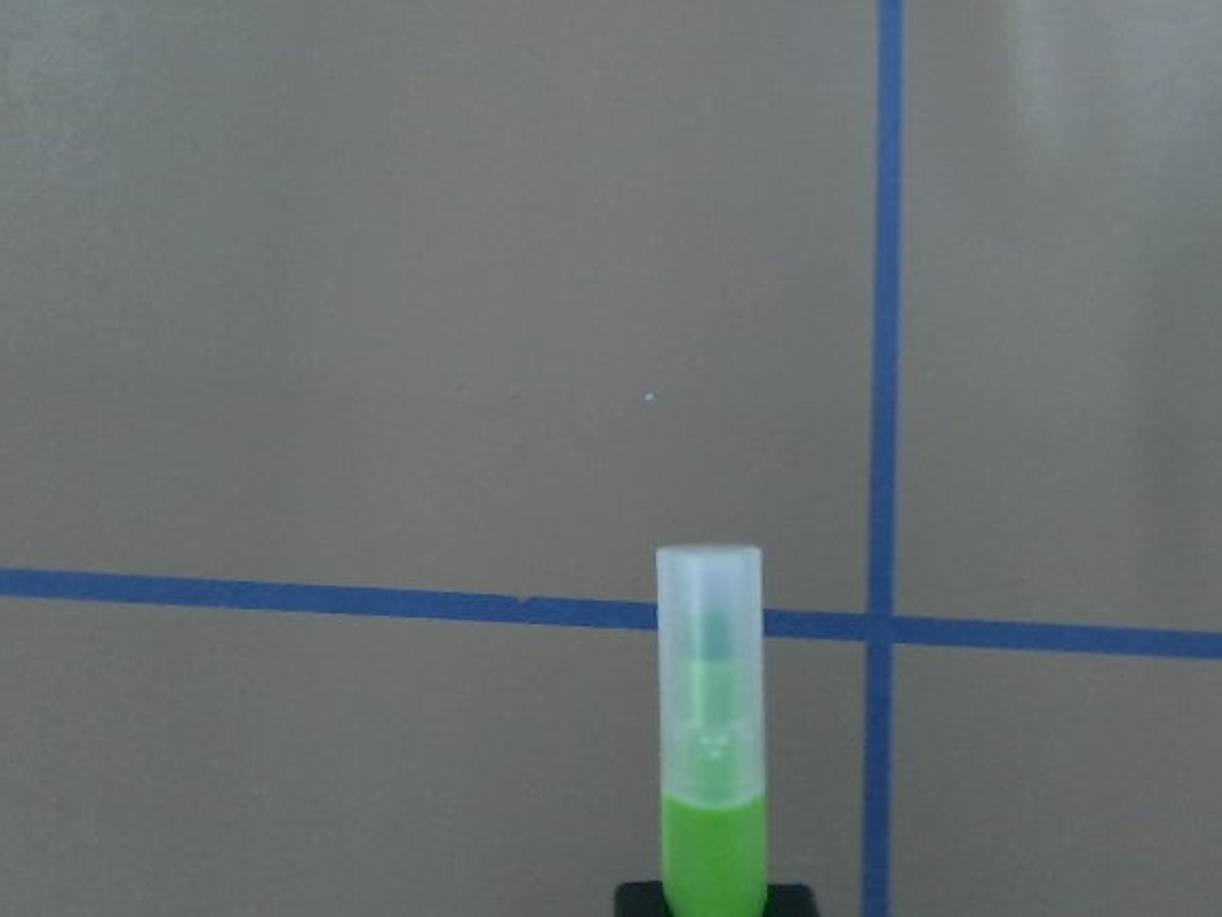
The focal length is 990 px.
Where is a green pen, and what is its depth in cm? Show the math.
Location: (710, 584)
Edge pixels: (660, 732), (762, 730)
Apparent span = √((762 - 660)² + (732 - 730)²) = 102 px
True span ≈ 1.7 cm
Distance from the camera = focal length · true span / apparent span = 990 · 1.7 / 102 = 16.5 cm
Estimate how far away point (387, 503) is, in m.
0.38
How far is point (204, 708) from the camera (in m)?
0.36
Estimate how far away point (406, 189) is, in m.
0.40
